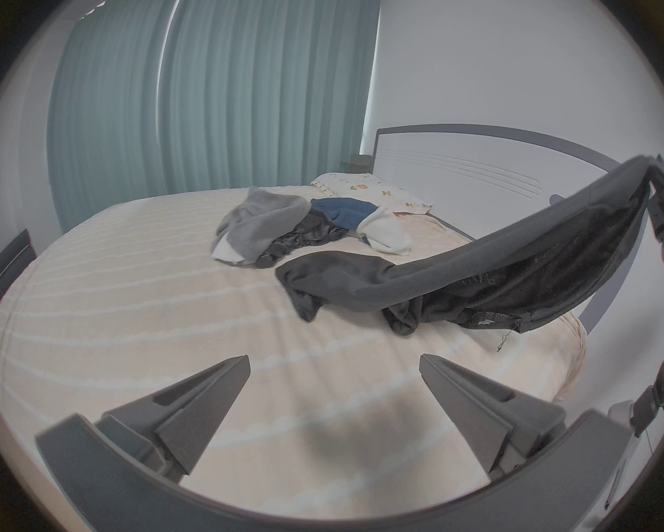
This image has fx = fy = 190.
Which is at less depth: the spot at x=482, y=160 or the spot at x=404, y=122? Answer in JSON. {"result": "spot at x=482, y=160"}
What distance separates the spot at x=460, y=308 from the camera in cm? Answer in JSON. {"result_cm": 23.8}
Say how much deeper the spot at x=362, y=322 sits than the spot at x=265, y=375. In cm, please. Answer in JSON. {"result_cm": 8.4}
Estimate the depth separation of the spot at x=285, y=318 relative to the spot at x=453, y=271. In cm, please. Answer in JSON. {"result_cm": 9.9}
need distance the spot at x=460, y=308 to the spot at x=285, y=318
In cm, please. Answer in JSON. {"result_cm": 26.3}
